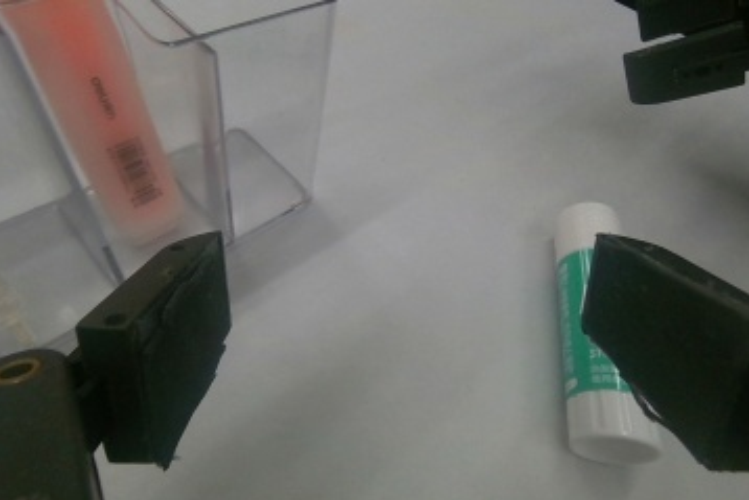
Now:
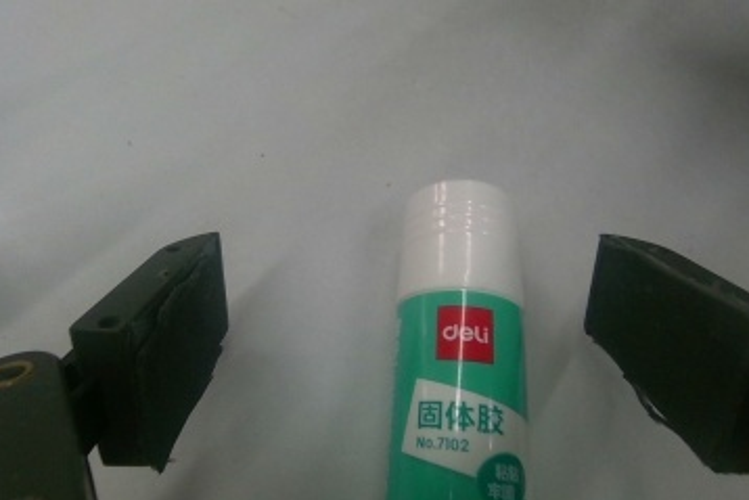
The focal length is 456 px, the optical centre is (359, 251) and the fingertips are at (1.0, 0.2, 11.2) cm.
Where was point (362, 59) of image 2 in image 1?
[509, 137]
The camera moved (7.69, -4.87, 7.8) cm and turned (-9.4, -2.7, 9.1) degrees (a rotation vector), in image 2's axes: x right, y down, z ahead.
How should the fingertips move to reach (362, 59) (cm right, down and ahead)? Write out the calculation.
In image 1: (509, 137)
Lens distortion: small
Corrected for the turn = (509, 137) rotated by (9.4, 2.7, -9.1) degrees = (516, 24)
Shift in x = 516 - 362 = 154 px
Pixels from centre = 516 - 359 = 157 px
Depth = (focal length * move right - pixels from centre * move ahead) / shift = (456 * 7.69 - 157 * 7.8) / 154 = (3506.64 - 1224.6) / 154 = 2282.04 / 154 = 14.8 cm
Right of the camera = (x - centre x) * depth / focal length = (362 - 359) * 14.8 / 456 = 0.1 cm
Down from the camera = (y - centre y) * depth / focal length = (59 - 251) * 14.8 / 456 = -6.2 cm
Offset = (right, down, depth) - fingertips = (0.1, -6.2, 14.8) - (1.0, 0.2, 11.2) = (-0.9, -6.4, 3.6) cm
Between the fingers? no
